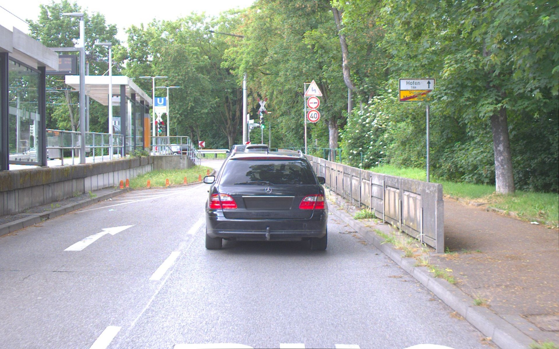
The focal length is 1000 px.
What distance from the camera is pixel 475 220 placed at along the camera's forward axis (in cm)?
1857

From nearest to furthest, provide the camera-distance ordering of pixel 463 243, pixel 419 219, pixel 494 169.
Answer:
pixel 463 243 → pixel 419 219 → pixel 494 169

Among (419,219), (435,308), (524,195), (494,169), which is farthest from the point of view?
(494,169)

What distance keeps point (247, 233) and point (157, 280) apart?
2.12 metres

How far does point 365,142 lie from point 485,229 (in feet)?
97.8

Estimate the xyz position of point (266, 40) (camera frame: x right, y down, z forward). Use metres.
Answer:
(-0.68, -7.90, 60.77)

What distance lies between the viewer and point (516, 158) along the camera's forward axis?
22.5m

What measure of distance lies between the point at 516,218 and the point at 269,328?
11360 millimetres

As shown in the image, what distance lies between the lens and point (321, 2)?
1752 inches

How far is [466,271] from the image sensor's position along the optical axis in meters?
11.7

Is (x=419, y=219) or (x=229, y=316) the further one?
(x=419, y=219)

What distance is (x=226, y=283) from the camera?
11482mm

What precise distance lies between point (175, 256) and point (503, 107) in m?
9.75

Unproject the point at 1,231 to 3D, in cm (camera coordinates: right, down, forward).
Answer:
(-443, 96, 1601)

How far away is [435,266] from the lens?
1187 cm

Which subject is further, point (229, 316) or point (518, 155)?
point (518, 155)

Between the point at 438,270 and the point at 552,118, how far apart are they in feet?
42.4

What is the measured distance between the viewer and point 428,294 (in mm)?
10735

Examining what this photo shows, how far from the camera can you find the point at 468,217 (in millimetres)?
19467

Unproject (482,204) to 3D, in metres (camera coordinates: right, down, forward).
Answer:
(4.52, 0.74, 21.97)

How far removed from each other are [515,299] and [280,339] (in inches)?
104

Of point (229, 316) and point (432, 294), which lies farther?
point (432, 294)

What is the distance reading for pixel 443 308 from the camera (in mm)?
9677
